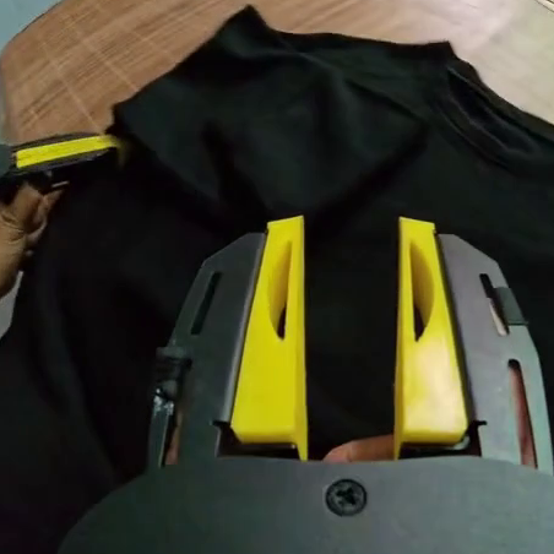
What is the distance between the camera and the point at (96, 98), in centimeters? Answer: 57.3cm
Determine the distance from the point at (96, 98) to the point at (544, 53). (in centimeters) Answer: 92.5cm
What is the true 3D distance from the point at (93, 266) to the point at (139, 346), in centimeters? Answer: 12.2cm
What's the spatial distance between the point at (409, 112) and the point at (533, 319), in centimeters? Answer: 33.9cm
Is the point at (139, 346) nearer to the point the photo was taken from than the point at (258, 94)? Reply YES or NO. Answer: YES
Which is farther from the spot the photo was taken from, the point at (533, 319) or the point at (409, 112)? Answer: The point at (409, 112)
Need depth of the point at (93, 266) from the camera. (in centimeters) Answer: 41.2cm
